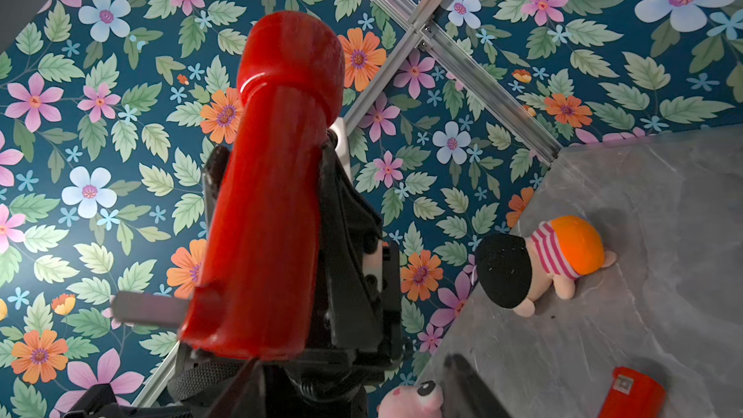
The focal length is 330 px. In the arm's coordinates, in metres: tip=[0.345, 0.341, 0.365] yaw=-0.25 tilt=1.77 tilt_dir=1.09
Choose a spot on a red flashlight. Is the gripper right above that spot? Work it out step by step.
Red flashlight: at (250, 307)
Where the gripper would land: (348, 373)
Gap right in the image ≈ -0.003 m
Gap up in the image ≈ 0.000 m
Image right, in the arm's axes = (cos(yaw), sin(yaw)) = (cos(-0.25), sin(-0.25)) = (0.969, -0.247)
Image up, in the arm's axes = (-sin(yaw), cos(yaw)) = (0.247, 0.969)
Move = gap right × image right + gap up × image up = -0.003 × (0.969, -0.247) + 0.000 × (0.247, 0.969) = (-0.003, 0.001) m
Target = tip + move = (0.345, 0.341) + (-0.003, 0.001) = (0.342, 0.342) m
Length of the move = √((-0.003)² + 0.001²) = 0.003 m
Lined up (within 0.02 m)? 0.003 < 0.02, so yes
